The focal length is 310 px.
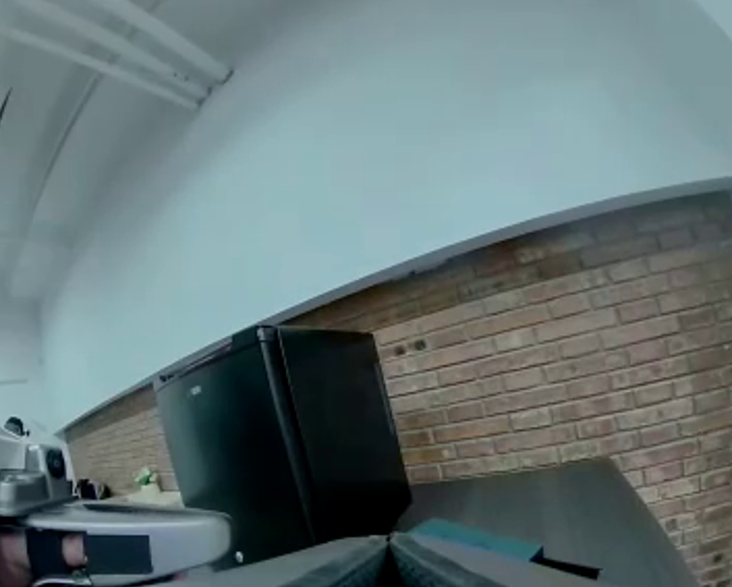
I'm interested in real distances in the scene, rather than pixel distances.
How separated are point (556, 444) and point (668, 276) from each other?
58.6 cm

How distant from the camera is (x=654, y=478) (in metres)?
0.561

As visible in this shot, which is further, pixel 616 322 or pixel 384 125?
pixel 384 125

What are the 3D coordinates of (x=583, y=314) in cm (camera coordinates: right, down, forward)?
(60.5, 3.0, 76.6)

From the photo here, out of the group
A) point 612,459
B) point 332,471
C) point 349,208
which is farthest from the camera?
point 349,208

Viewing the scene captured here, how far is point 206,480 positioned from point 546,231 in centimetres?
107.7

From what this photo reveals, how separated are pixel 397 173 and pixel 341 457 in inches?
31.95

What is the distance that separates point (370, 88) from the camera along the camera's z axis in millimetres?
1088

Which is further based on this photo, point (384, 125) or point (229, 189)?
point (229, 189)

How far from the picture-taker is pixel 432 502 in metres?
0.685

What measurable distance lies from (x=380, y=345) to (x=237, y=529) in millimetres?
694

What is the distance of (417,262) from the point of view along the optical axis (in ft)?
3.006

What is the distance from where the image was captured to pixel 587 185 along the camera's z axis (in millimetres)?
708

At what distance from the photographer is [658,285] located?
2.238 ft

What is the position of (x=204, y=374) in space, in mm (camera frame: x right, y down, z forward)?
(-303, 137, 540)

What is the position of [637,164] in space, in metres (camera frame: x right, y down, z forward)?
(0.681, -0.381, 0.657)

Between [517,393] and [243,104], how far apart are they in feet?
5.490

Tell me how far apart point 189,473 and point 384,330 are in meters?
0.703

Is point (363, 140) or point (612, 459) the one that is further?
point (363, 140)

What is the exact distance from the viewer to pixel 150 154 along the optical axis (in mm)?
1824

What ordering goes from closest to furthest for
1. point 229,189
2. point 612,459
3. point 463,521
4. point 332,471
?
point 332,471, point 463,521, point 612,459, point 229,189

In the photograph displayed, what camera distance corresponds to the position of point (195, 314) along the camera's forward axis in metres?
1.311

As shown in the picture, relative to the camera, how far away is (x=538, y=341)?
810 mm
